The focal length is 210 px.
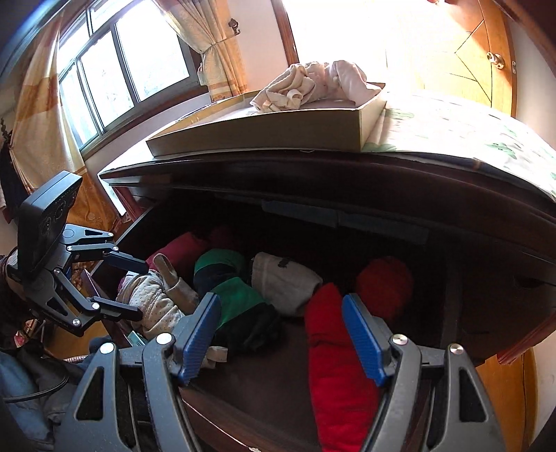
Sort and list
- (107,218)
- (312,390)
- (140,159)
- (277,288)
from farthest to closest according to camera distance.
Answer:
(107,218), (140,159), (277,288), (312,390)

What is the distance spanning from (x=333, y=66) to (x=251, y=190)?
19.6cm

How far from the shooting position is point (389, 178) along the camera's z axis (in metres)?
0.114

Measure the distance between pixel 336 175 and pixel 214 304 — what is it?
10.5 cm

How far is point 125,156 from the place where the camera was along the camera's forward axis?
1.190ft

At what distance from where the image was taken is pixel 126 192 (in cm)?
43.7

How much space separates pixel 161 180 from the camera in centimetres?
24.6

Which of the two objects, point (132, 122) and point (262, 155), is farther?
point (132, 122)

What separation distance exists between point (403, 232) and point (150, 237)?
1.074ft

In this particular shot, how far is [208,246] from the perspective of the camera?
241mm

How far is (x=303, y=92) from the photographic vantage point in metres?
0.221

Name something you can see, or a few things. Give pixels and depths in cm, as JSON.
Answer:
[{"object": "tray", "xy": [263, 134], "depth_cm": 14.1}, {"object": "red roll", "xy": [333, 365], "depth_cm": 12.0}]

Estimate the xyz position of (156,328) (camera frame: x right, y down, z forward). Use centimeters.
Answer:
(-10.0, 7.1, 14.0)

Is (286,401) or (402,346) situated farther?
(286,401)

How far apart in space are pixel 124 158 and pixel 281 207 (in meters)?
0.371

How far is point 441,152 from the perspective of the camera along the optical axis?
4.02 inches

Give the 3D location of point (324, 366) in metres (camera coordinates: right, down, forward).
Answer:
(0.029, 0.084, 0.122)

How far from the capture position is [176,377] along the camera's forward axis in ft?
0.170
